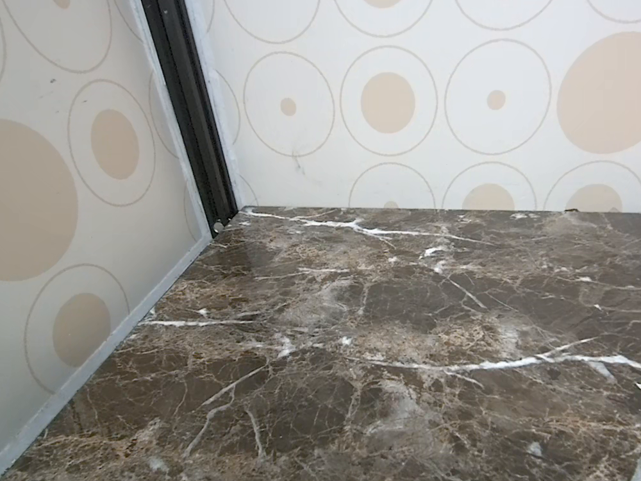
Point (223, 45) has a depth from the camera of 0.49m.
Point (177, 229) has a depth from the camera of 0.52m.
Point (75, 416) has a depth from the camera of 0.29m.
